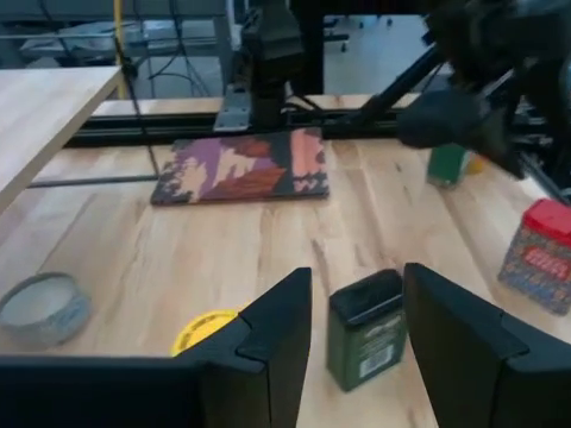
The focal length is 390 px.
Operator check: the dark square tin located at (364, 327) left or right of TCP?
right

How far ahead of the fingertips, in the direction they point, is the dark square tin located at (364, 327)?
approx. 10.9cm

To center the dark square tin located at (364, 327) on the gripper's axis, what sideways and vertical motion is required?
1.6cm to the right, 9.3cm down

